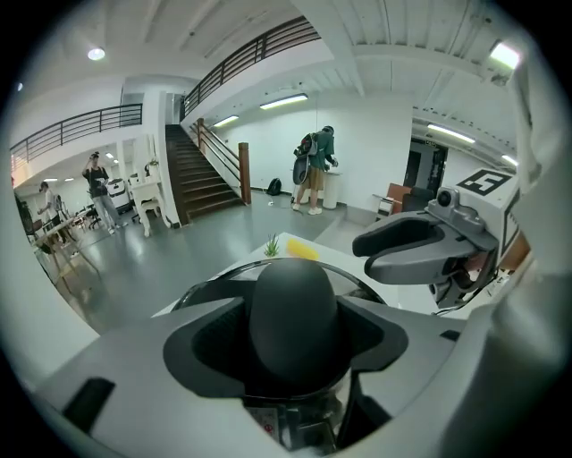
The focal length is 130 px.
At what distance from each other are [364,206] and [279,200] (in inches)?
75.42

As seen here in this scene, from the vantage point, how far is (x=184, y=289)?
3.050 feet

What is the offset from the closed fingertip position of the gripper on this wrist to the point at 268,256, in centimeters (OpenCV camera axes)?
(-8.3, 4.1, 39.6)

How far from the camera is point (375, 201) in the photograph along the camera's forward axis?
2.508 metres

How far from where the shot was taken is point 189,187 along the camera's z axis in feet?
7.488

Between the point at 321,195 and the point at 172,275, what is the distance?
309.9 cm

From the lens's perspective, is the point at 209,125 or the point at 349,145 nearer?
the point at 349,145

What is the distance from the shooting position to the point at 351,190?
2712 millimetres

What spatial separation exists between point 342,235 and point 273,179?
2.386 meters

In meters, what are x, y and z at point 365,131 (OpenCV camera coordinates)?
(1.514, -1.985, 2.095)

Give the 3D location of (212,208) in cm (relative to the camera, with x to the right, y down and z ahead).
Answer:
(-143.0, -42.6, 233.4)

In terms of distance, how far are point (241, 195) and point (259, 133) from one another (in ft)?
6.998

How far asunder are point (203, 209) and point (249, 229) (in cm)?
108.3

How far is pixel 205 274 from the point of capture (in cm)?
111.6

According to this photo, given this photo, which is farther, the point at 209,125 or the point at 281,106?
the point at 209,125

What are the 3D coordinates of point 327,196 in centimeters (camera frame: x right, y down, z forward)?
(80.0, -71.7, 265.1)

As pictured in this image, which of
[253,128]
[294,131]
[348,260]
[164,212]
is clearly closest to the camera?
[348,260]

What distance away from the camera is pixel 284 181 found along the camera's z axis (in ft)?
11.621

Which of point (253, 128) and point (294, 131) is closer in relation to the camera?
point (294, 131)

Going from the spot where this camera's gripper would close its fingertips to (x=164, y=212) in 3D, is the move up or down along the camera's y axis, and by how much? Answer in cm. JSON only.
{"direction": "up", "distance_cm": 35.9}

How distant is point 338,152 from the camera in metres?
2.547

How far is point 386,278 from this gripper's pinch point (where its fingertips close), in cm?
7.5

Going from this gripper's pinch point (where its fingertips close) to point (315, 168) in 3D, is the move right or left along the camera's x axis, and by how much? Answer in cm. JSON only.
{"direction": "right", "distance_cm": 44.8}

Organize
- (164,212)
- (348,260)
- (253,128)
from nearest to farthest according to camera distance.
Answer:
1. (348,260)
2. (164,212)
3. (253,128)

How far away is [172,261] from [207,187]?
72.49 inches

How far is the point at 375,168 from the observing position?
2.277 meters

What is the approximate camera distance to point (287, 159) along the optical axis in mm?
3246
